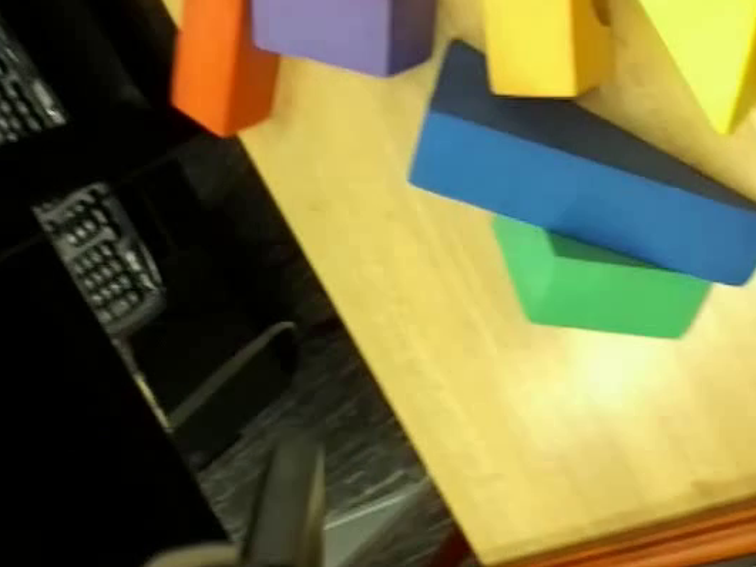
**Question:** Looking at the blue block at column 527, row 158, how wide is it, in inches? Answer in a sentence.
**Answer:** A grasp on the blue block at column 527, row 158 requires a jaw opening of about 2.0 inches.

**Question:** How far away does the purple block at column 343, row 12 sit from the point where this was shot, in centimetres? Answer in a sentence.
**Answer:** Along the camera's viewing axis, the purple block at column 343, row 12 is 44.9 centimetres out.

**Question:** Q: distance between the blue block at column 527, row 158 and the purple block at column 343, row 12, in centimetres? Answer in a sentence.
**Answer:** The distance separating the blue block at column 527, row 158 and the purple block at column 343, row 12 is roughly 10.8 centimetres.

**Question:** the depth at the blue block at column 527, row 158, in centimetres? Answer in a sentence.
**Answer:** The blue block at column 527, row 158 lies at roughly 41.7 centimetres from the camera.

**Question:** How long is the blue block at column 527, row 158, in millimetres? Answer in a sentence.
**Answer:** The actual length of the blue block at column 527, row 158 is close to 150 millimetres.

